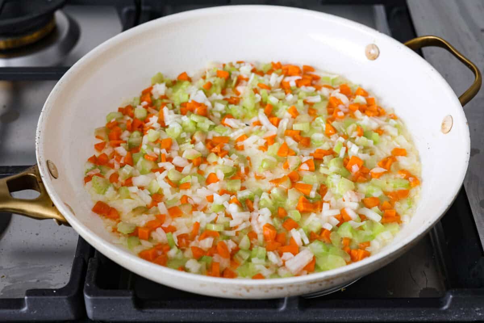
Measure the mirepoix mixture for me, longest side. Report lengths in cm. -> 23.5 centimetres
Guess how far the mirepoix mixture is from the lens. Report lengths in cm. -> 57.6 centimetres
